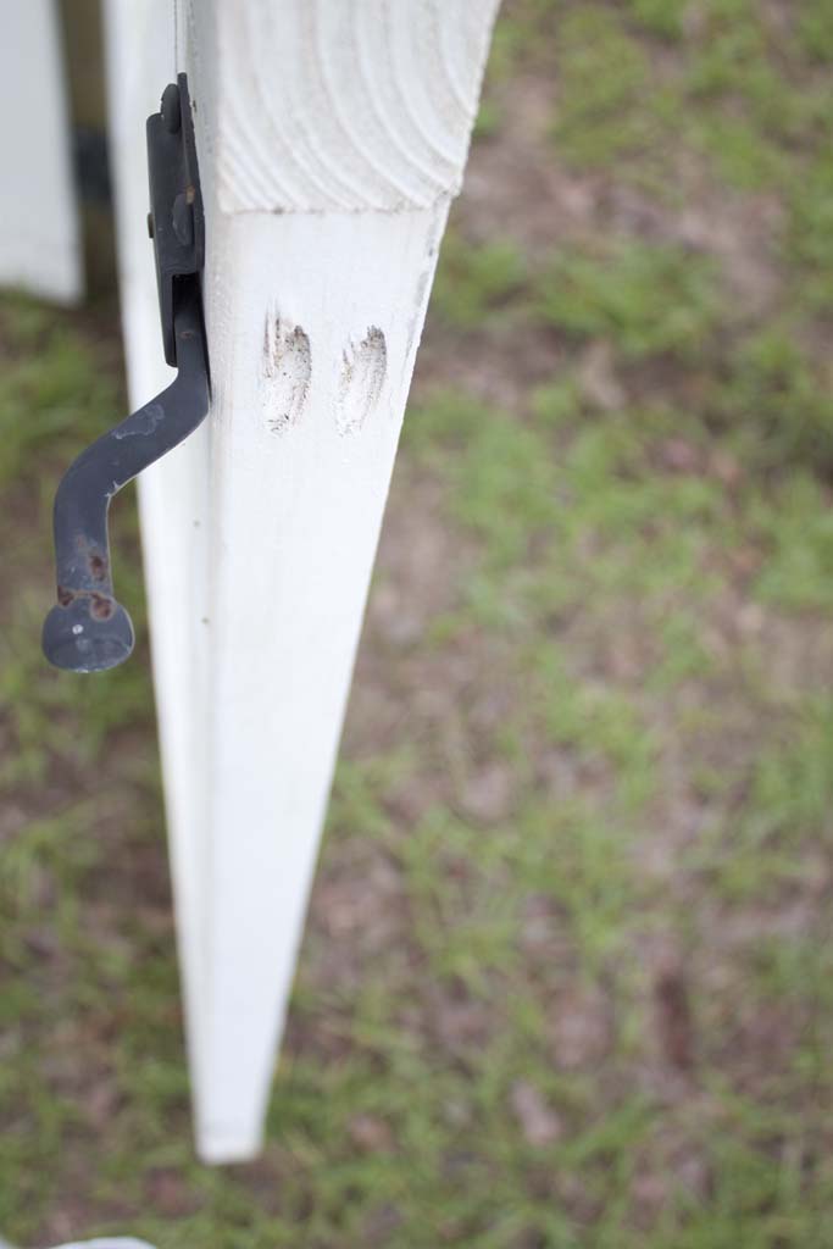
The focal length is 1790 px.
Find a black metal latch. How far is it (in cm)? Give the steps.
Pixel: (153, 423)
Edge pixels: (77, 669), (183, 73)
Apparent size = sqrt((183 - 77)^2 + (669 - 73)^2) = 605 px
Physical size ≈ 13.0 cm
Depth = focal length * physical size / apparent size = 1790 * 13.0 / 605 = 38.5 cm
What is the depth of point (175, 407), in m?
0.391
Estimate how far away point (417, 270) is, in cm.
37.3
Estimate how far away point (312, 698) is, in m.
0.511
